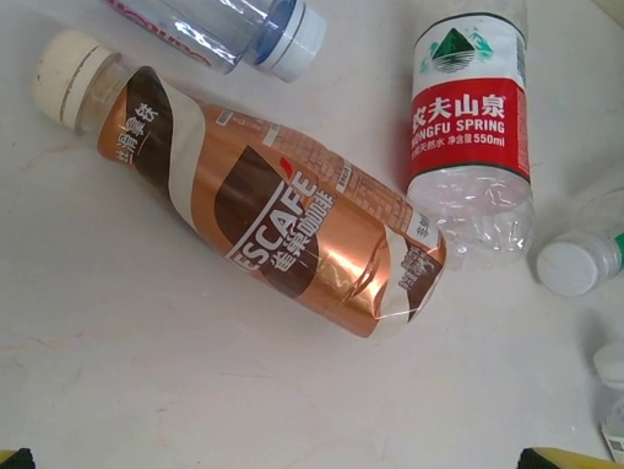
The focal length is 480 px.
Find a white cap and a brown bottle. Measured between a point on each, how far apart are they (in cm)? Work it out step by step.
White cap: pixel (74, 58), depth ~ 16.1 cm
Brown bottle: pixel (294, 215), depth ~ 16.9 cm
Gap across the image ~ 9.1 cm
Depth gap = 16.9 - 16.1 = 0.8 cm
Distance = sqrt(gap across the image**2 + depth gap**2) = sqrt(9.1**2 + 0.8**2) = 9.1 cm
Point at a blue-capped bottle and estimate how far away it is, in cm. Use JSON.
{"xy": [276, 36], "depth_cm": 20.1}
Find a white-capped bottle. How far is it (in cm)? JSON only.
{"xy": [611, 242], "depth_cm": 30.4}
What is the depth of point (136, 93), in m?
0.164
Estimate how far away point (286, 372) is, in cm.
21.7
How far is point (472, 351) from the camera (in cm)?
28.4
